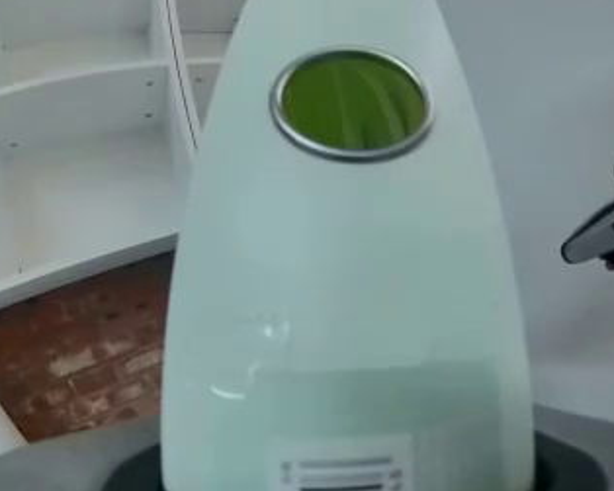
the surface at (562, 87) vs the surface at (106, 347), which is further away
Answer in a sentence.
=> Comparing how far the surface at (562, 87) and the surface at (106, 347) are from the camera, the farther is the surface at (106, 347).
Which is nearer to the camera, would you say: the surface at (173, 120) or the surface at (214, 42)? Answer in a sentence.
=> Between the surface at (173, 120) and the surface at (214, 42), the one closer to the camera is the surface at (173, 120).
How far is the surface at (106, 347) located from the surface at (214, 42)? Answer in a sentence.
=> The estimated distance from the surface at (214, 42) to the surface at (106, 347) is 0.887 m.
